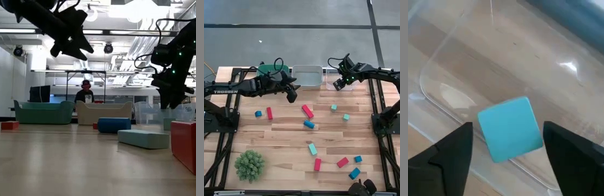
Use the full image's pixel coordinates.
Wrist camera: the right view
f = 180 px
Input: Tell me the distance from the camera to the light teal cube at (510, 128).
a: 21 centimetres
b: 43 centimetres
c: 10 centimetres
d: 90 centimetres
Output: c
Input: Would you mind estimating how wide the light teal cube at (510, 128) is?
Output: 3 centimetres
